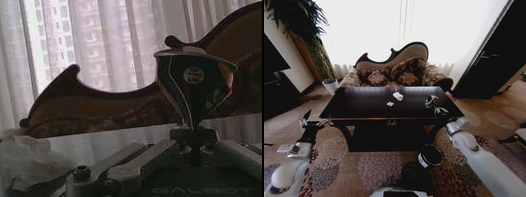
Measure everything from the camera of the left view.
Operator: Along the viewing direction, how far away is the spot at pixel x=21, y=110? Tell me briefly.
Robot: About 2.77 meters from the camera.
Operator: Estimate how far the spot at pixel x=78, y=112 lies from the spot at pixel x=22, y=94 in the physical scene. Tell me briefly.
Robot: approx 0.95 meters
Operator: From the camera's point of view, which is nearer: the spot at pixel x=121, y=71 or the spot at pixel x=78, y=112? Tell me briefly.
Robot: The spot at pixel x=78, y=112, it seems.
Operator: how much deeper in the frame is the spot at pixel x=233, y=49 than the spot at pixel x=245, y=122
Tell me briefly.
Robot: About 1.16 meters.
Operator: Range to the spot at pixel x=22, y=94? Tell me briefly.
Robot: Maybe 2.76 meters.
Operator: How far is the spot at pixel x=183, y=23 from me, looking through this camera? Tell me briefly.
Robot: Depth: 2.43 meters.
